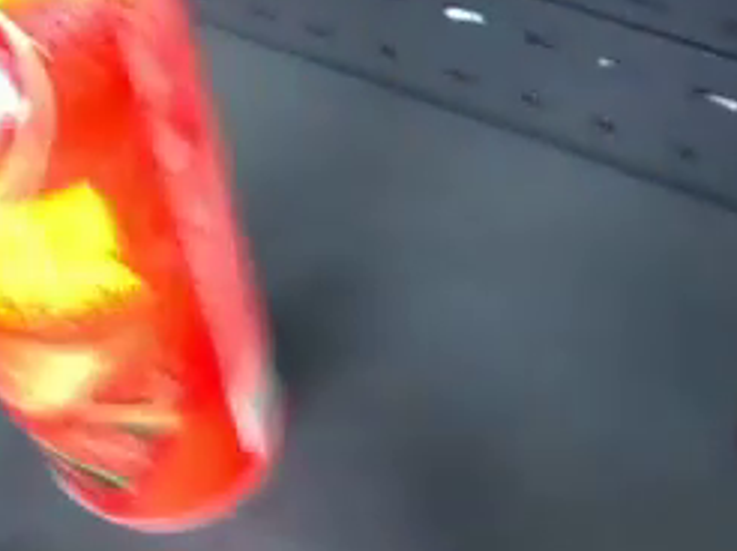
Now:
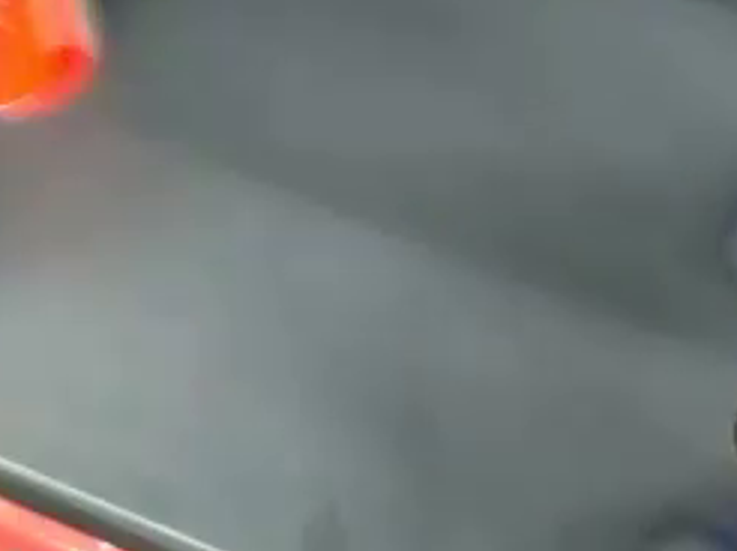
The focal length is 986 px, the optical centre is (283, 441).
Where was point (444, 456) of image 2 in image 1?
out of view
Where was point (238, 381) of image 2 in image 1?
out of view
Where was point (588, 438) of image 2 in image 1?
out of view
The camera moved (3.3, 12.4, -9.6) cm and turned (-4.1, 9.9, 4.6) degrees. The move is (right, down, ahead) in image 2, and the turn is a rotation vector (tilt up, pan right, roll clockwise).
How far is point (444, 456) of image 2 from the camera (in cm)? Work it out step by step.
Match in image 1: out of view, so can't triangulate
Estimated depth ~ 30.3 cm
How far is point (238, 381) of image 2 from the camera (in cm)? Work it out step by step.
Match in image 1: out of view, so can't triangulate
Estimated depth ~ 30.8 cm
